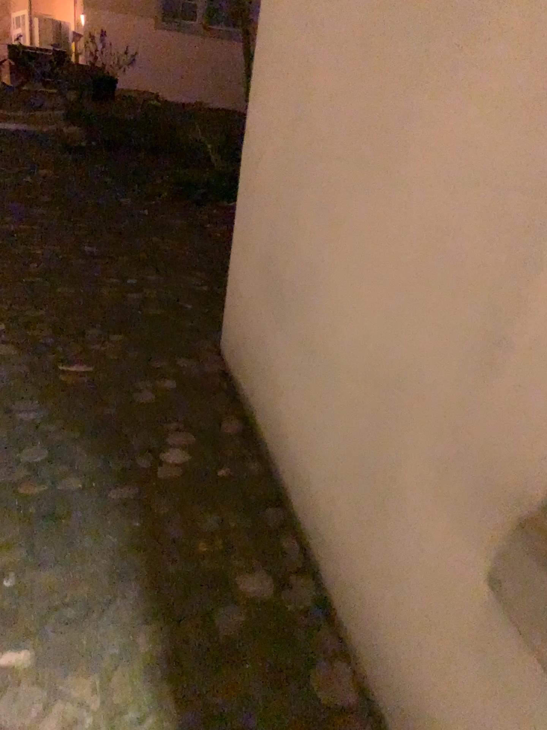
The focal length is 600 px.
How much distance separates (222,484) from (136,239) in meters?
2.38

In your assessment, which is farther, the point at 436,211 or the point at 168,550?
the point at 168,550

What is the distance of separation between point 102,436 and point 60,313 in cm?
98

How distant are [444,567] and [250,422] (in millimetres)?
1209

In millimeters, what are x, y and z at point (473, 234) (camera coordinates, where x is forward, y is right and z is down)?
(937, 311, -191)

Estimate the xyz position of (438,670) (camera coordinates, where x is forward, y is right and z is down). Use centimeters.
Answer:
(105, 29, 54)

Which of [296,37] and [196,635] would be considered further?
[296,37]

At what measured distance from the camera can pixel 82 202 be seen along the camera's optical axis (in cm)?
436

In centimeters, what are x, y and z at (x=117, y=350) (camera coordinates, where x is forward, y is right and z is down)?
(250, -65, -3)

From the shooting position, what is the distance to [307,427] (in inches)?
63.7

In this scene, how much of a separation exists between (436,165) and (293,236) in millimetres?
710

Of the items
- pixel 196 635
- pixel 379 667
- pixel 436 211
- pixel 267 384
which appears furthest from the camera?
pixel 267 384

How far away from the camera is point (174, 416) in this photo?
84.4 inches

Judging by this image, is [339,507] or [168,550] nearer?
[339,507]

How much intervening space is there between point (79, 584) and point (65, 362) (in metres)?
1.10

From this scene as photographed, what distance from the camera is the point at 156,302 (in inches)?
119

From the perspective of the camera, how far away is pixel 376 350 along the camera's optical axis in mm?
1243

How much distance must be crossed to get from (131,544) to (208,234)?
115 inches

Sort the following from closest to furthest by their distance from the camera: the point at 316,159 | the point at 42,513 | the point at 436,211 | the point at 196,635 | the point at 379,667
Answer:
the point at 436,211 → the point at 379,667 → the point at 196,635 → the point at 316,159 → the point at 42,513

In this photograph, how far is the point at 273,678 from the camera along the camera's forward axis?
1.33m

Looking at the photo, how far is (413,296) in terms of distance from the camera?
1.11 meters

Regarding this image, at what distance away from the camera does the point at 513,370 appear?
857mm

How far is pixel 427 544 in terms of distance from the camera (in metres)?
1.07
